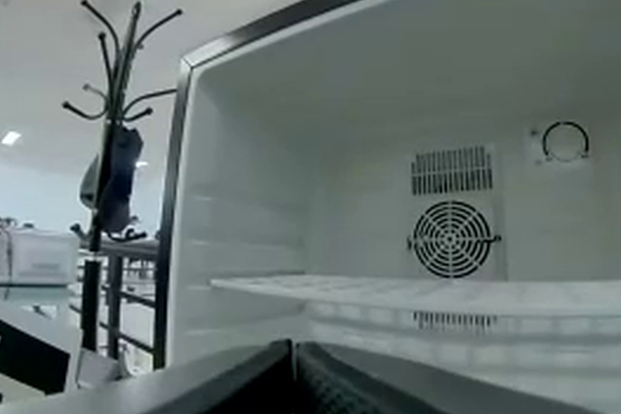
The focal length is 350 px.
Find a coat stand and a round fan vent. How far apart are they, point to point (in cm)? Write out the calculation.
Coat stand: pixel (116, 121), depth: about 96.6 cm
Round fan vent: pixel (450, 236), depth: about 35.4 cm
Difference in the image plane: about 70.6 cm
Depth difference = 96.6 - 35.4 = 61.2 cm
Total distance = sqrt(difference in the image plane^2 + depth difference^2) = sqrt(70.6^2 + 61.2^2) = 93.4 cm
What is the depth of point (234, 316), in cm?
35.1
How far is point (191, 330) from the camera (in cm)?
31.1
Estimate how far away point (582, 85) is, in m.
0.27
